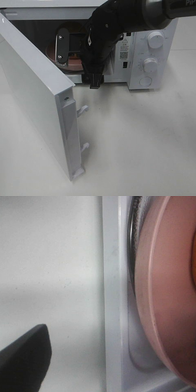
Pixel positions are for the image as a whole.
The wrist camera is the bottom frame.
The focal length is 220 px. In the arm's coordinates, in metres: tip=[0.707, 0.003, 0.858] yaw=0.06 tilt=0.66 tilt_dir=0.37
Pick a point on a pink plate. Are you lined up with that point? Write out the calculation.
Pink plate: pixel (172, 292)
Spot straight below the gripper: (57, 300)
Error right in the picture ≈ 0.089 m
Error up in the picture ≈ 0.006 m
Picture right, in the arm's axes = (cos(yaw), sin(yaw)) = (cos(0.06), sin(0.06)) = (0.998, 0.060)
Picture up, in the arm's axes = (-sin(yaw), cos(yaw)) = (-0.060, 0.998)
Move = error right × picture right + error up × picture up = 0.089 × (0.998, 0.060) + 0.006 × (-0.060, 0.998) = (0.088, 0.011) m
Target = tip + move = (0.707, 0.003) + (0.088, 0.011) = (0.795, 0.014) m
Distance to move = √(0.088² + 0.011²) = 0.089 m
Lined up (within 0.02 m)? 0.089 ≥ 0.02, so no
